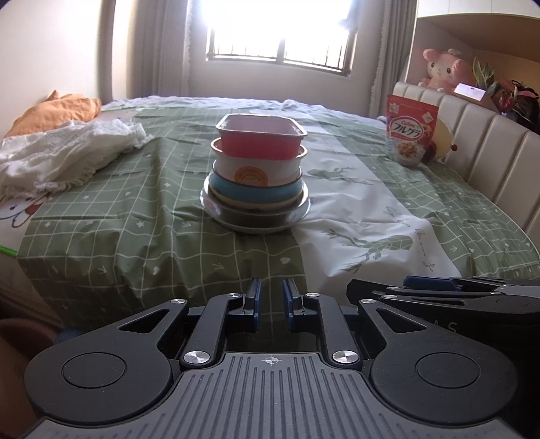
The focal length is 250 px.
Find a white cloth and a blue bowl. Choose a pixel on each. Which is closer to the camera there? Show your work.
White cloth: at (59, 159), depth ≈ 43.5 cm
Blue bowl: at (235, 191), depth ≈ 34.3 cm
Comparison: 34.3 < 43.5
Answer: blue bowl
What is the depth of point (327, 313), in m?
0.086
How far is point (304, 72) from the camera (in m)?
2.105
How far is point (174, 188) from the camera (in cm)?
44.6
